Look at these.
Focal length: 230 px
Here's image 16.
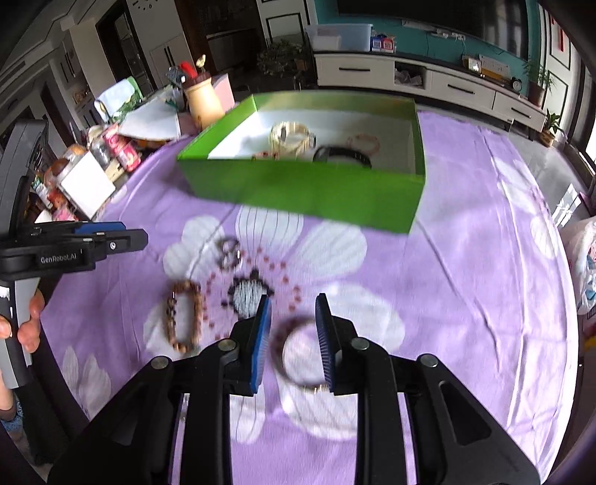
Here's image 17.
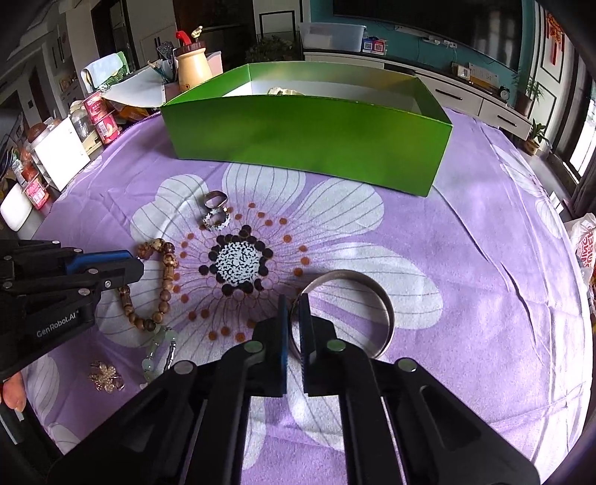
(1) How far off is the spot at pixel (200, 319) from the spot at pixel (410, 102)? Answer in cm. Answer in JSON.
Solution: {"value_cm": 37.3}
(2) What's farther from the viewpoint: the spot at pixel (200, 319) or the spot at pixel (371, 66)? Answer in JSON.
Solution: {"value": "spot at pixel (371, 66)"}
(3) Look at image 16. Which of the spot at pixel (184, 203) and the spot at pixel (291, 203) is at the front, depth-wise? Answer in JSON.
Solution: {"value": "spot at pixel (291, 203)"}
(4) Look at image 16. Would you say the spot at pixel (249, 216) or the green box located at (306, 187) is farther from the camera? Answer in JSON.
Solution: {"value": "spot at pixel (249, 216)"}
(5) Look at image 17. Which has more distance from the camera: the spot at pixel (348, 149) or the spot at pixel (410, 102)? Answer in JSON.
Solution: {"value": "spot at pixel (410, 102)"}
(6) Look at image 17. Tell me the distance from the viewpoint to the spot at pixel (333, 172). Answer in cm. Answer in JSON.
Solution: {"value_cm": 19.5}
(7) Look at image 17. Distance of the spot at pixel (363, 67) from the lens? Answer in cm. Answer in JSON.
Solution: {"value_cm": 25.1}
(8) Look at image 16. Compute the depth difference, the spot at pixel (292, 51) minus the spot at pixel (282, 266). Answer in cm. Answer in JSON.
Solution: {"value_cm": 116.2}
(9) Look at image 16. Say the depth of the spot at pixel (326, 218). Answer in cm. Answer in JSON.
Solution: {"value_cm": 23.9}
